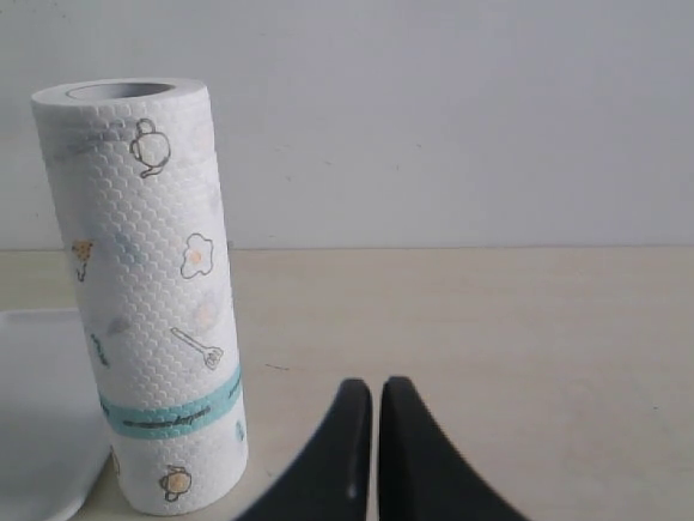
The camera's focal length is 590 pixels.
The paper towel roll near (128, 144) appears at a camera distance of 27.2 centimetres.
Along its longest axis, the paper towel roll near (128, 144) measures 25.6 centimetres.
